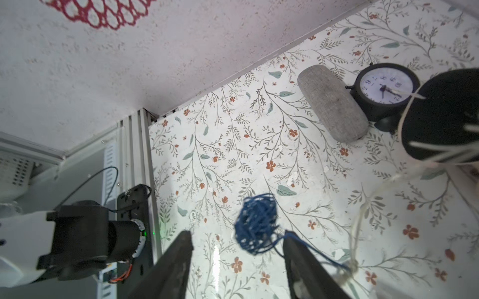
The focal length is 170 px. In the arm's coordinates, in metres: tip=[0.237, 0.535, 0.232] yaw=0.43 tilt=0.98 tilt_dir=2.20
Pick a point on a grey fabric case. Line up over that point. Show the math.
Grey fabric case: at (331, 103)
Going straight down, the gripper lands at: (274, 241)
Gap right in the picture ≈ 0.123 m
Gap up in the picture ≈ 0.201 m
Picture right, in the arm's axes = (cos(yaw), sin(yaw)) = (cos(0.43), sin(0.43)) = (0.909, 0.417)
Picture up, in the arm's axes = (-sin(yaw), cos(yaw)) = (-0.417, 0.909)
Move = gap right × picture right + gap up × picture up = 0.123 × (0.909, 0.417) + 0.201 × (-0.417, 0.909) = (0.028, 0.234) m
Target = tip + move = (0.237, 0.535) + (0.028, 0.234) = (0.265, 0.769) m
Distance to move = √(0.028² + 0.234²) = 0.236 m
Already lined up (within 0.02 m)? 0.236 ≥ 0.02, so no
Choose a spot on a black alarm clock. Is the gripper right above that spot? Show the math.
Black alarm clock: at (386, 91)
Going straight down, the gripper lands at: (274, 241)
Gap right in the picture ≈ 0.206 m
Gap up in the picture ≈ 0.205 m
Picture right, in the arm's axes = (cos(yaw), sin(yaw)) = (cos(0.43), sin(0.43)) = (0.909, 0.417)
Picture up, in the arm's axes = (-sin(yaw), cos(yaw)) = (-0.417, 0.909)
Move = gap right × picture right + gap up × picture up = 0.206 × (0.909, 0.417) + 0.205 × (-0.417, 0.909) = (0.102, 0.272) m
Target = tip + move = (0.237, 0.535) + (0.102, 0.272) = (0.339, 0.807) m
Distance to move = √(0.102² + 0.272²) = 0.290 m
Lined up (within 0.02 m)? 0.290 ≥ 0.02, so no
